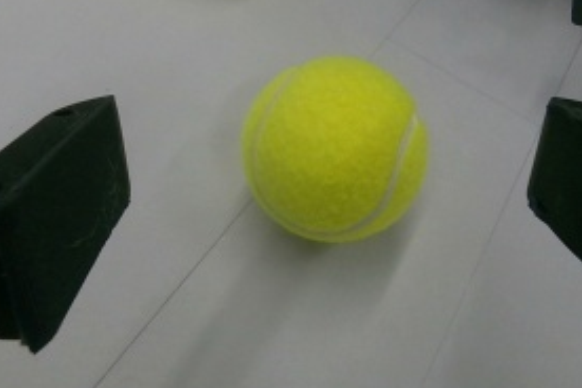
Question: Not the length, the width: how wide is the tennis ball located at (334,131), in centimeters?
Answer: 6.2 cm

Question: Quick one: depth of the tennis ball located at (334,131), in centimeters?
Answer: 13.7 cm

